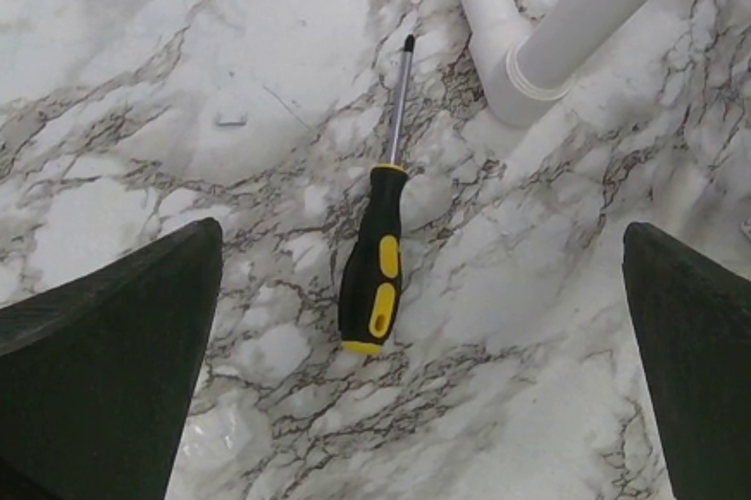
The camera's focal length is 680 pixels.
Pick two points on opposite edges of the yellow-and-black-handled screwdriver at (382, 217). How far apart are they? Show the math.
Actual size ~ 15.9 cm
Edge pixels: (360, 353), (413, 36)
Size in pixels = sqrt((413 - 360)**2 + (353 - 36)**2) = 321 px
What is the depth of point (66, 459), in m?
0.09
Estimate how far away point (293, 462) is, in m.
0.29
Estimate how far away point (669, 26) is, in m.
0.39
